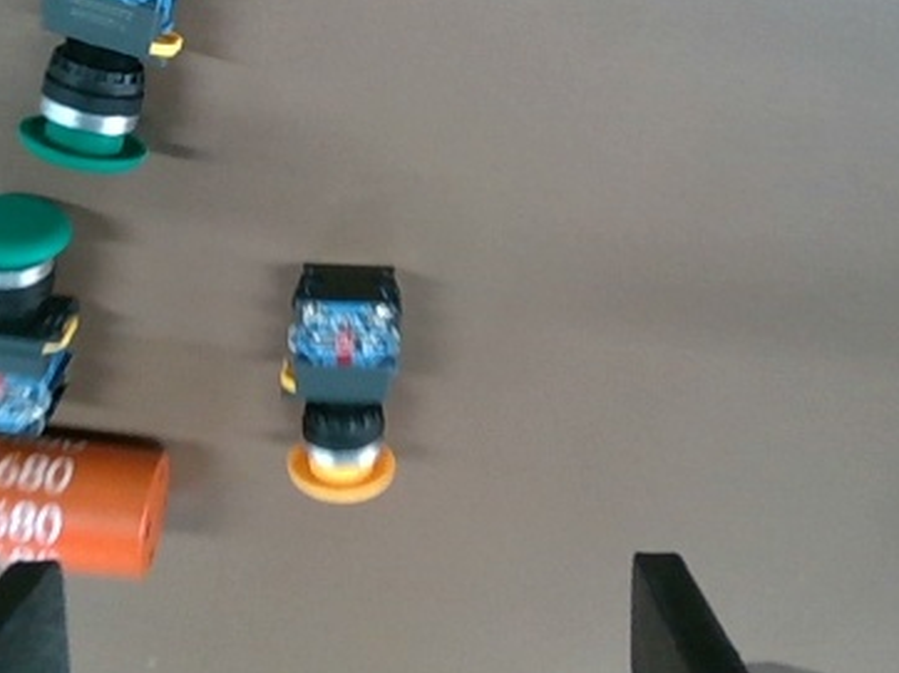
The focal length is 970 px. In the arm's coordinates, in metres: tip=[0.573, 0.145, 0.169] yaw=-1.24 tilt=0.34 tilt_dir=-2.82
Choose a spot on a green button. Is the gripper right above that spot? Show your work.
Green button: pixel (3, 316)
Spot straight below the gripper: (383, 177)
Error right in the image ≈ -0.127 m
Error up in the image ≈ -0.036 m
Image right, in the arm's axes = (cos(yaw), sin(yaw)) = (cos(-1.24), sin(-1.24)) = (0.325, -0.946)
Image up, in the arm's axes = (-sin(yaw), cos(yaw)) = (0.946, 0.325)
Move = error right × image right + error up × image up = -0.127 × (0.325, -0.946) + (-0.036) × (0.946, 0.325) = (-0.075, 0.108) m
New position = tip + move = (0.573, 0.145) + (-0.075, 0.108) = (0.498, 0.253) m
Distance to move = √((-0.075)² + 0.108²) = 0.131 m
Lined up (within 0.02 m)? 0.131 ≥ 0.02, so no
